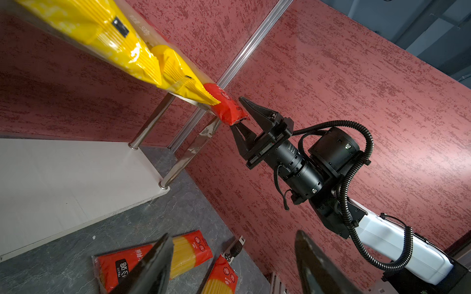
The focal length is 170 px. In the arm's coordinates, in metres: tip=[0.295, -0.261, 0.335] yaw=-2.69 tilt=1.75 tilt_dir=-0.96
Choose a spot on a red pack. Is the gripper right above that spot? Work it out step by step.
Red pack: at (231, 113)
Spot straight below the gripper: below the image
Offset right in the image ≈ -0.040 m
Offset up in the image ≈ 0.165 m
Image right, in the arm's axes = (cos(yaw), sin(yaw)) = (cos(-2.69), sin(-2.69)) = (-0.900, -0.436)
Image up, in the arm's axes = (-sin(yaw), cos(yaw)) = (0.436, -0.900)
Move = offset right · image right + offset up · image up = -0.040 · (-0.900, -0.436) + 0.165 · (0.436, -0.900) = (0.108, -0.131) m
Goal = tip + move = (0.295, -0.261) + (0.108, -0.131) = (0.403, -0.392) m
Length of the move = √(0.108² + (-0.131)²) = 0.170 m
Lined up (within 0.02 m)? 0.170 ≥ 0.02, so no
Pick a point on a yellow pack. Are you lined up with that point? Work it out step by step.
Yellow pack: at (180, 82)
Spot straight below the gripper: below the image
Offset right in the image ≈ -0.098 m
Offset up in the image ≈ 0.089 m
Image right, in the arm's axes = (cos(yaw), sin(yaw)) = (cos(-2.69), sin(-2.69)) = (-0.900, -0.436)
Image up, in the arm's axes = (-sin(yaw), cos(yaw)) = (0.436, -0.900)
Move = offset right · image right + offset up · image up = -0.098 · (-0.900, -0.436) + 0.089 · (0.436, -0.900) = (0.127, -0.037) m
Goal = tip + move = (0.295, -0.261) + (0.127, -0.037) = (0.422, -0.298) m
Length of the move = √(0.127² + (-0.037)²) = 0.132 m
Lined up (within 0.02 m)? 0.132 ≥ 0.02, so no
